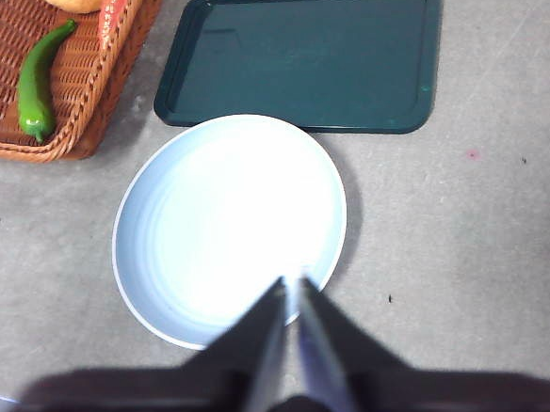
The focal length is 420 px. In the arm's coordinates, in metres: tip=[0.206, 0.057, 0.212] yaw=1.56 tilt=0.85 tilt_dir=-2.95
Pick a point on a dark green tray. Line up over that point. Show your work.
Dark green tray: at (304, 55)
Going straight down, the gripper lands at: (353, 369)
Offset right in the image ~ -0.029 m
Offset up in the image ~ 0.281 m
Image right, in the arm's axes = (cos(yaw), sin(yaw)) = (cos(1.56), sin(1.56)) = (0.011, 1.000)
Image up, in the arm's axes = (-sin(yaw), cos(yaw)) = (-1.000, 0.011)
Move = offset right * image right + offset up * image up = -0.029 * (0.011, 1.000) + 0.281 * (-1.000, 0.011) = (-0.281, -0.026) m
New position = tip + move = (0.206, 0.057) + (-0.281, -0.026) = (-0.075, 0.031) m
Length of the move = sqrt((-0.281)**2 + (-0.026)**2) = 0.282 m
Lined up before the move (within 0.02 m)? 0.282 >= 0.02, so no
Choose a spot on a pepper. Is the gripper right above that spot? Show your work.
Pepper: at (36, 80)
Going straight down, the gripper lands at: (353, 369)
Offset right in the image ~ -0.302 m
Offset up in the image ~ 0.275 m
Image right, in the arm's axes = (cos(yaw), sin(yaw)) = (cos(1.56), sin(1.56)) = (0.011, 1.000)
Image up, in the arm's axes = (-sin(yaw), cos(yaw)) = (-1.000, 0.011)
Move = offset right * image right + offset up * image up = -0.302 * (0.011, 1.000) + 0.275 * (-1.000, 0.011) = (-0.278, -0.299) m
New position = tip + move = (0.206, 0.057) + (-0.278, -0.299) = (-0.072, -0.242) m
Length of the move = sqrt((-0.278)**2 + (-0.299)**2) = 0.408 m
Lined up (within 0.02 m)? 0.408 >= 0.02, so no
